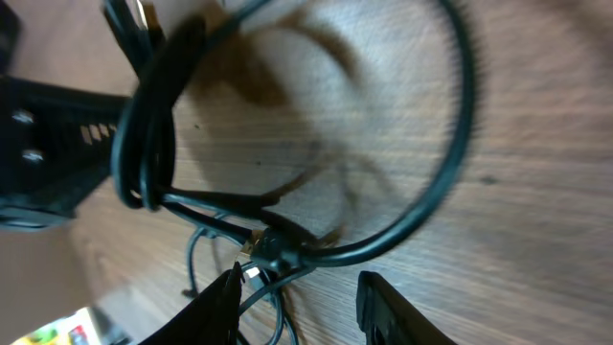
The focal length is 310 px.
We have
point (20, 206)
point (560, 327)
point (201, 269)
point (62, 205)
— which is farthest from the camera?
point (201, 269)

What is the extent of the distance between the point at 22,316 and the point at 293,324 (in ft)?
2.46

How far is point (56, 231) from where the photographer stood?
68.2 cm

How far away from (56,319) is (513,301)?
0.90 m

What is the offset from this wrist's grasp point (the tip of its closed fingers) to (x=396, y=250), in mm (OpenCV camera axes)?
(45, 3, 55)

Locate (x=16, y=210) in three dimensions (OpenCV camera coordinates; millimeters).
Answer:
(-133, 18, 142)

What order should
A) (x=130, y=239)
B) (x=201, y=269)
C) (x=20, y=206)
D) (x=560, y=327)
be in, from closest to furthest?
(x=560, y=327), (x=20, y=206), (x=201, y=269), (x=130, y=239)

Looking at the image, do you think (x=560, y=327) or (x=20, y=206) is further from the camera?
(x=20, y=206)

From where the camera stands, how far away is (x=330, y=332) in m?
0.20

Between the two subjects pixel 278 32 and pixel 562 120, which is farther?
pixel 278 32

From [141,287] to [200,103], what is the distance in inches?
14.22

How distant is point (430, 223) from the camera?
0.13m

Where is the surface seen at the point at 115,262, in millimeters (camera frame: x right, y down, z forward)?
(-304, 146, 499)

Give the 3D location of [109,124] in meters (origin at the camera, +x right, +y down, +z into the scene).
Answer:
(-0.108, -0.027, 0.171)

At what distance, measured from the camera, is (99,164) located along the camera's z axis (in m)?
0.16

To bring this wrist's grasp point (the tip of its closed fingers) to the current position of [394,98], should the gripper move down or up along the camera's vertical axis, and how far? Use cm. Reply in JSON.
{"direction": "up", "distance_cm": 6.5}

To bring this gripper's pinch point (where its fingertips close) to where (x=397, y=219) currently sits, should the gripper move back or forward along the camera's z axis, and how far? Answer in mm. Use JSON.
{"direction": "forward", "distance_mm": 45}

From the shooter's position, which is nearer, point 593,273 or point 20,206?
point 593,273

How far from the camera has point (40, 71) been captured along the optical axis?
434 millimetres

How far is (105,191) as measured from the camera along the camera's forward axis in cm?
41.7

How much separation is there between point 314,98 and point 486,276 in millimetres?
108

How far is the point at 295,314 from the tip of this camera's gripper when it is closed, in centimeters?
14.3

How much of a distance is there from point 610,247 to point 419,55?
0.09 m

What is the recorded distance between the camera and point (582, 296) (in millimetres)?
107

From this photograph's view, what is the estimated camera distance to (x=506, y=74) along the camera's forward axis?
0.331 feet

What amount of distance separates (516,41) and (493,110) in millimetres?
22

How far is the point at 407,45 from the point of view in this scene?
0.12 m
